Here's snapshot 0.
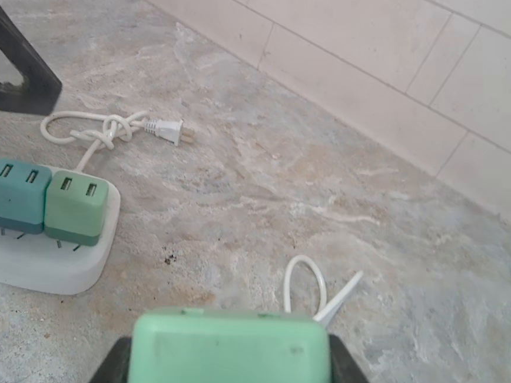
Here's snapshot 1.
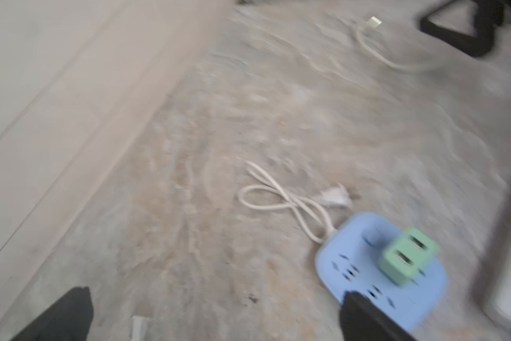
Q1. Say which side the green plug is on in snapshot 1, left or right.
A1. Right

